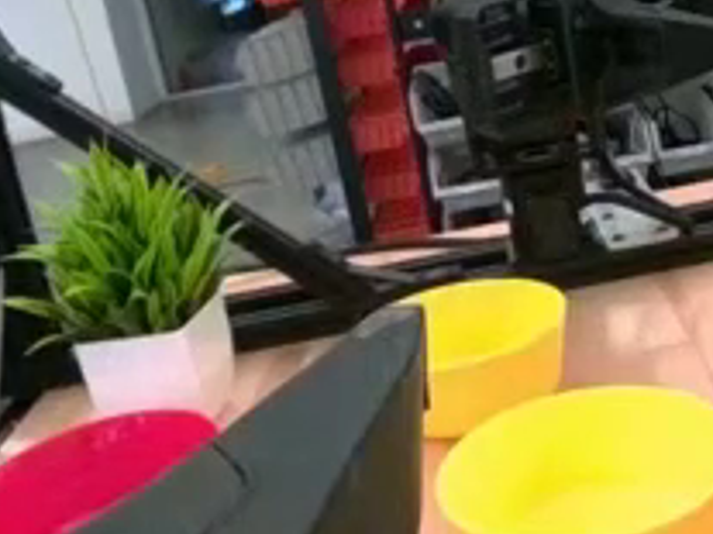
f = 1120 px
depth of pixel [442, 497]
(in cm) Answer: 43.8 centimeters
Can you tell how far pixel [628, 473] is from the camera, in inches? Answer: 18.4 inches
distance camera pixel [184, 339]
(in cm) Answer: 63.1 centimeters
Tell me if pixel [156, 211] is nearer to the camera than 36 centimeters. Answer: no
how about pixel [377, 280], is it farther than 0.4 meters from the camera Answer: yes
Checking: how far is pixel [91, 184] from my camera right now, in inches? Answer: 25.0 inches
